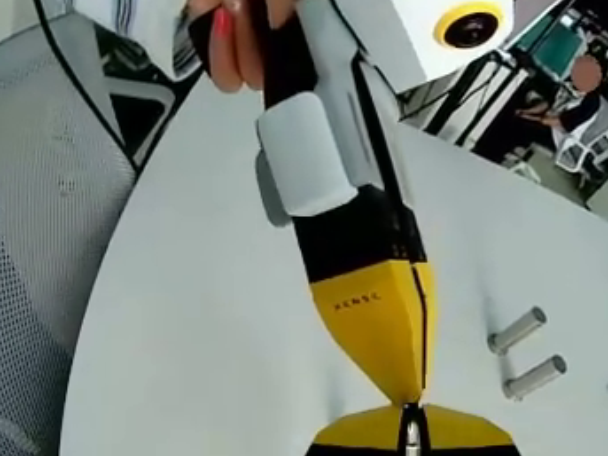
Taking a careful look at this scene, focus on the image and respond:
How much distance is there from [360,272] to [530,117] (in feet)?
8.13

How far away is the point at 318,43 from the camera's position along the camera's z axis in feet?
0.35

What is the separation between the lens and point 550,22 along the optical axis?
1.28 metres

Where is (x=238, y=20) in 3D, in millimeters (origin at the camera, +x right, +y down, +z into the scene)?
(-31, -82, 134)

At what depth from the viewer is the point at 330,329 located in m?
0.11

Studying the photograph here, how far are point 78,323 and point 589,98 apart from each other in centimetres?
257.0

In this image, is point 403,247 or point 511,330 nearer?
point 403,247

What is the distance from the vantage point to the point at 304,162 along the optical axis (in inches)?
3.98

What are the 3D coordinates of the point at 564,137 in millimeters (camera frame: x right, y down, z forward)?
(1630, -612, 1937)

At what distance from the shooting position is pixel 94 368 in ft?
0.70

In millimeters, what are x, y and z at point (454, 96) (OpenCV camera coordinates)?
(344, -317, 802)

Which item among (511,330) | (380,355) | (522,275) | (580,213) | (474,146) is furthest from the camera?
(474,146)

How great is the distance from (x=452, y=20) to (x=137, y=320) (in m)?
0.26

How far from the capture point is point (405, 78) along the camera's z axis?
14.9 centimetres

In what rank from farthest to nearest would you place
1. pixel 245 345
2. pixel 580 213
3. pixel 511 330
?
pixel 580 213 → pixel 511 330 → pixel 245 345

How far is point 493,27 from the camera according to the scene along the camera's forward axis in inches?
4.63

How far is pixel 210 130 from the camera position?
41.5cm

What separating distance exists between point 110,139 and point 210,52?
19.7 centimetres

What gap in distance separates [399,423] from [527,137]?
2515mm

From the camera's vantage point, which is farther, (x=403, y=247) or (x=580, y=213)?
(x=580, y=213)

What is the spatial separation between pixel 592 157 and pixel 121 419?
3869mm

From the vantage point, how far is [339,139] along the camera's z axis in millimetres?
101

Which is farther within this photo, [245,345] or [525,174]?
[525,174]
